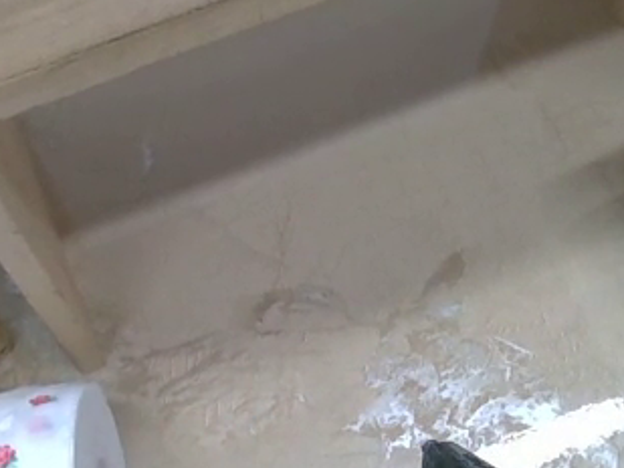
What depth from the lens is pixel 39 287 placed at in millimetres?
322

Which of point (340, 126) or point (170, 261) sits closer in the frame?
point (170, 261)

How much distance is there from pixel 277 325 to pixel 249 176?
9.8 centimetres

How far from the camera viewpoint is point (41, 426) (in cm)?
29.0

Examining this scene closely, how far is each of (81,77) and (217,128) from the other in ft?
0.81

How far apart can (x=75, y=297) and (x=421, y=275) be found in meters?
0.19

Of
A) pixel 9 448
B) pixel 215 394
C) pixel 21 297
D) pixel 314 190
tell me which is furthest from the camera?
pixel 314 190

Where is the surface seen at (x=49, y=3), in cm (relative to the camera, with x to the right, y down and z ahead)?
(-8.1, -7.1, 24.5)

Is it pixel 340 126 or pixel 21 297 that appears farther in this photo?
pixel 340 126

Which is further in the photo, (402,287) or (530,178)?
(530,178)

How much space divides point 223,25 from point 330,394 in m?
0.22

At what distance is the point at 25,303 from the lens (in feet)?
1.41

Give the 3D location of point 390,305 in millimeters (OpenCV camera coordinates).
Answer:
(42, 39, 430)

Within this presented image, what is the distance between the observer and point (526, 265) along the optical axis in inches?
17.43

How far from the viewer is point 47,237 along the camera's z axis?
0.39m

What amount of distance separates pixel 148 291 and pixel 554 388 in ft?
0.72

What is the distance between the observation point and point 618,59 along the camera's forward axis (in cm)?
51.5

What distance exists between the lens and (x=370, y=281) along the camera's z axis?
43.7 centimetres

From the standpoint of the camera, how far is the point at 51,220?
0.45 m

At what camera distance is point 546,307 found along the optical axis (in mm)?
431

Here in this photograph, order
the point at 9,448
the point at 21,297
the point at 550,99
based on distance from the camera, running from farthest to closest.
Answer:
the point at 550,99, the point at 21,297, the point at 9,448

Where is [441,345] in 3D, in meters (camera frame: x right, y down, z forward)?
(0.067, 0.059, 0.418)

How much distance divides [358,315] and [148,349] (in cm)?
11.5
